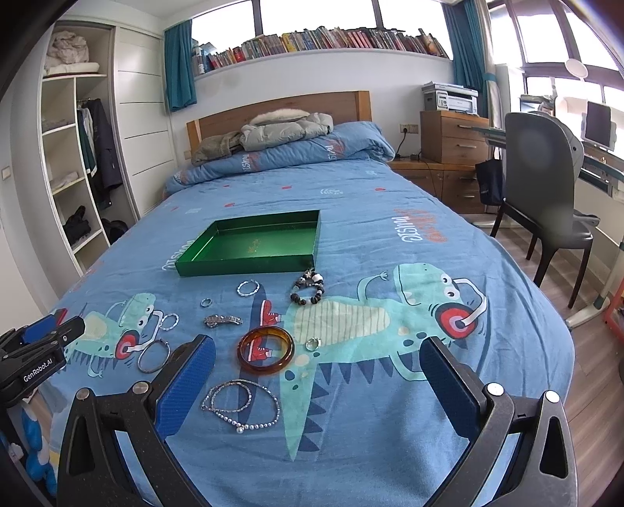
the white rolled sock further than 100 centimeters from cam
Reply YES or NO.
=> no white rolled sock in this image
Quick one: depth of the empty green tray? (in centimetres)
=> 44.1 centimeters
